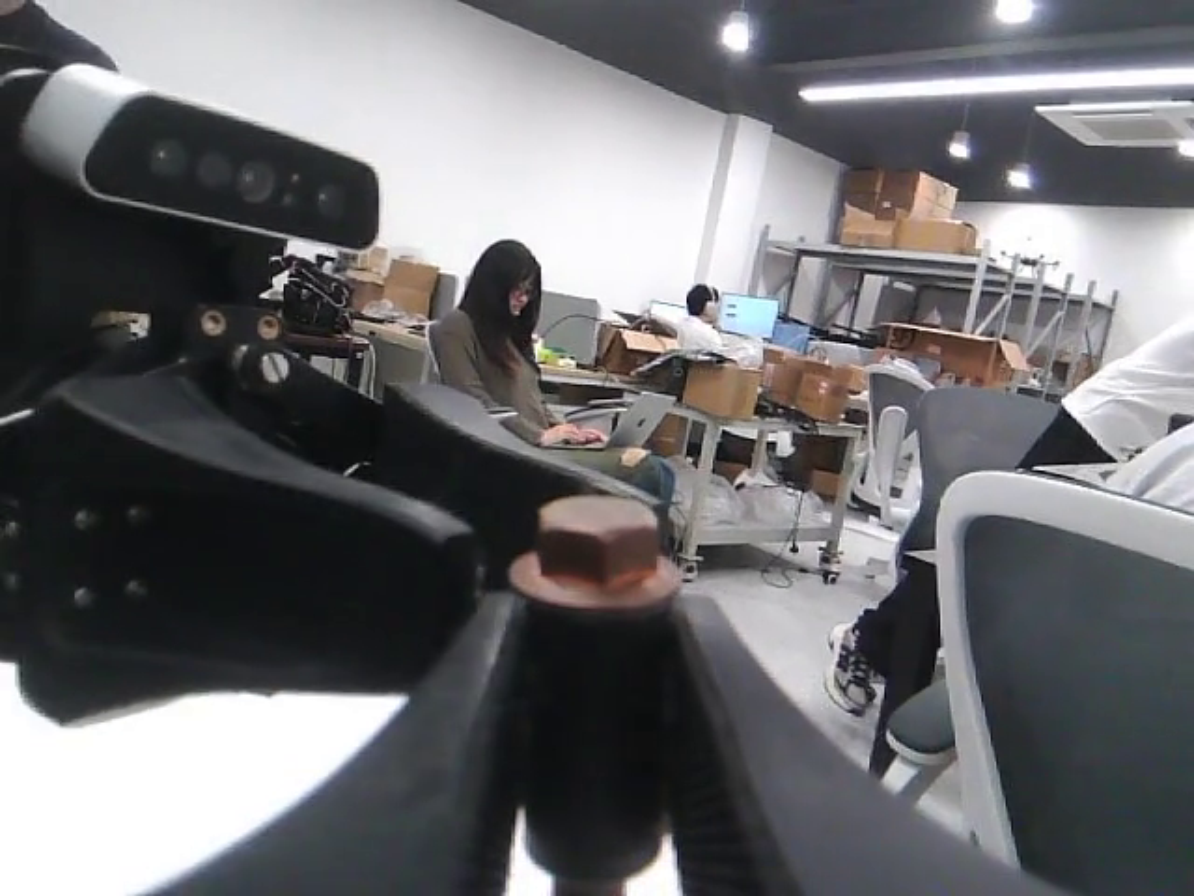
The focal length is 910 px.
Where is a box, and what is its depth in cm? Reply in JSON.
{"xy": [722, 391], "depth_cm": 370.9}
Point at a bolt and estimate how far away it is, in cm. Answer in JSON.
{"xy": [275, 368], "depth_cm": 19.5}
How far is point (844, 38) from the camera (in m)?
5.490
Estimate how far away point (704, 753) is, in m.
0.089
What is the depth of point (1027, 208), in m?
5.987
